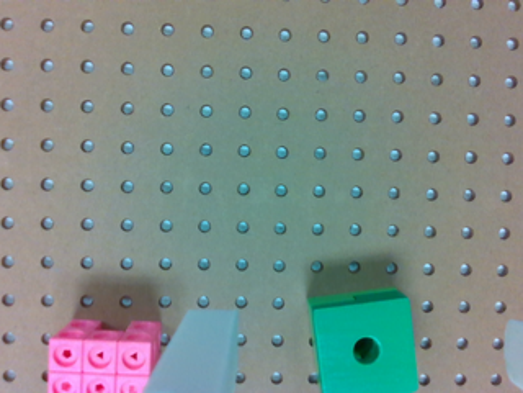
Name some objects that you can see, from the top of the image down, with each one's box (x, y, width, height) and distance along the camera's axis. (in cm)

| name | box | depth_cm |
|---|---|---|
| green block | [309, 288, 109, 105] | 33.5 |
| pink cube block | [47, 319, 54, 54] | 29.6 |
| pink cube block | [126, 321, 36, 33] | 32.5 |
| pink cube block | [83, 329, 41, 46] | 29.7 |
| pink cube block | [116, 331, 43, 44] | 29.9 |

